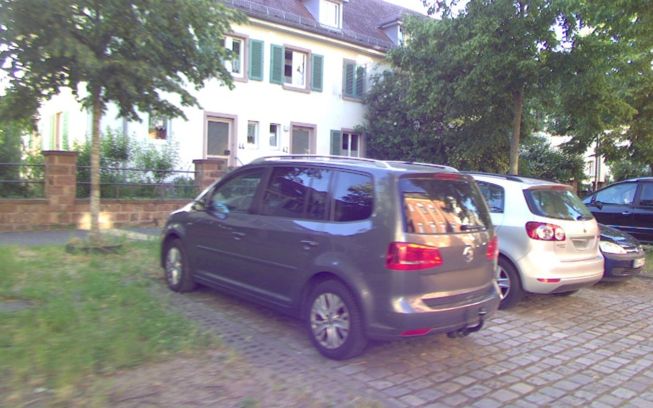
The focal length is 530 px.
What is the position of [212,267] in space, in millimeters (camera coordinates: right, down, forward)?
(-1297, 696, 5994)

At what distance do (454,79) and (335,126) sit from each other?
5511 mm

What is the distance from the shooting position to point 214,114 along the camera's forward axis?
56.5 ft

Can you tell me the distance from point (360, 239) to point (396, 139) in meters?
15.0

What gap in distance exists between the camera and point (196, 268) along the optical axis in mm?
5957

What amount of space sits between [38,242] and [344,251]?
254 inches

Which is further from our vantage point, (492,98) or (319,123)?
(319,123)

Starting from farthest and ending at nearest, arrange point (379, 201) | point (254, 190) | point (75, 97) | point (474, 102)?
point (474, 102) → point (75, 97) → point (254, 190) → point (379, 201)

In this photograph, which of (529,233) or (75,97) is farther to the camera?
(75,97)

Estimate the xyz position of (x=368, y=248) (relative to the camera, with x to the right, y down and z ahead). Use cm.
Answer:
(33, 34, 417)

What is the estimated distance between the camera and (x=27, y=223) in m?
10.3

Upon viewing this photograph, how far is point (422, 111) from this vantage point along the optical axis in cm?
1898

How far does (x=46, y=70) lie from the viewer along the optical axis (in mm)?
6437

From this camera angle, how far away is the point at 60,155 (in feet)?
34.8

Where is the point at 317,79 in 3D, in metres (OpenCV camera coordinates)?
(-0.34, -4.57, 19.89)

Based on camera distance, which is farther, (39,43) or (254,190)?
(39,43)

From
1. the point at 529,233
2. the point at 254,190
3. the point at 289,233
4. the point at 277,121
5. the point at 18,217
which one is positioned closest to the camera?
the point at 289,233

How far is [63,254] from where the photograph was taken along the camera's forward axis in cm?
734

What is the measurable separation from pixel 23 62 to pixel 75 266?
2.55 metres

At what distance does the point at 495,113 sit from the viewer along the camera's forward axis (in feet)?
52.6

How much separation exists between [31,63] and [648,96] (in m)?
23.1

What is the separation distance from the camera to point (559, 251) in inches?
240

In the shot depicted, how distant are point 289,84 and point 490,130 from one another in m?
7.22
